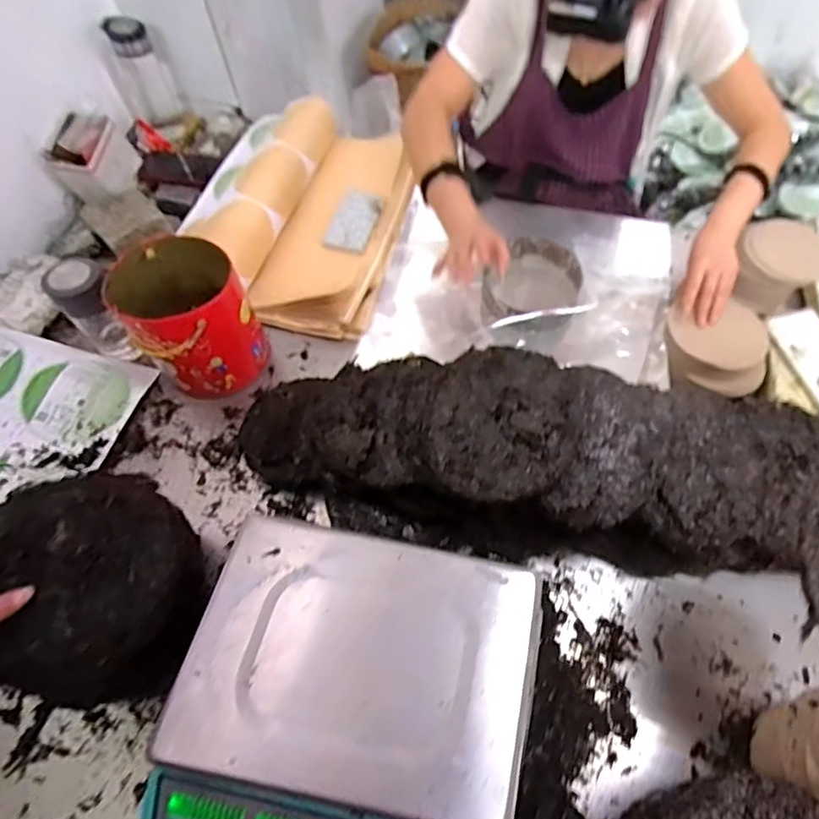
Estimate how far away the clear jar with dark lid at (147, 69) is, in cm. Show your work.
Edge pixels: (120, 14), (165, 121)
Physical size ≈ 20.4 cm
Size in the image = √((165 − 120)² + (121 − 14)²) = 116 px
Focal length ≈ 540 px
Depth = focal length × physical size ÷ size in the image = 540 × 20.4 ÷ 116 = 95.0 cm
